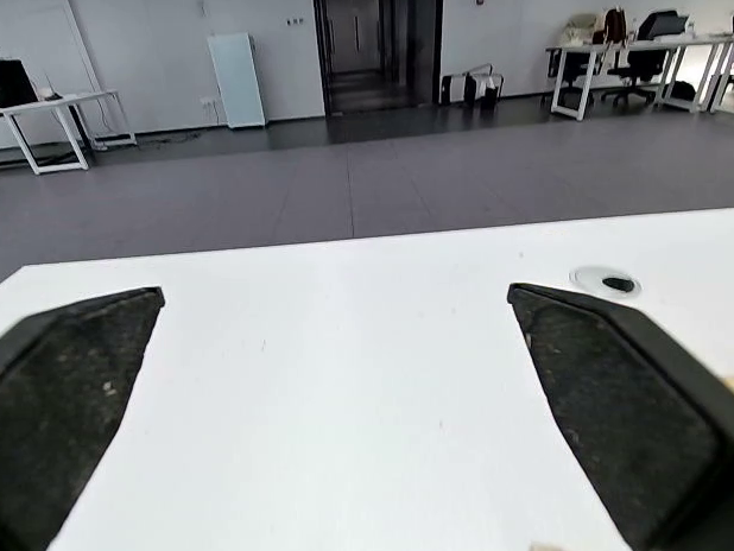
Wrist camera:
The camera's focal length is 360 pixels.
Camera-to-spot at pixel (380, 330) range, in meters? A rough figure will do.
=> 0.34 m
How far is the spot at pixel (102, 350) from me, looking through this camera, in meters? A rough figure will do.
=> 0.07 m
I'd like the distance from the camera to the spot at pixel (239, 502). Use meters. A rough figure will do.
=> 0.21 m
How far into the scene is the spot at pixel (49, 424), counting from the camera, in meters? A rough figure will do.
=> 0.06 m
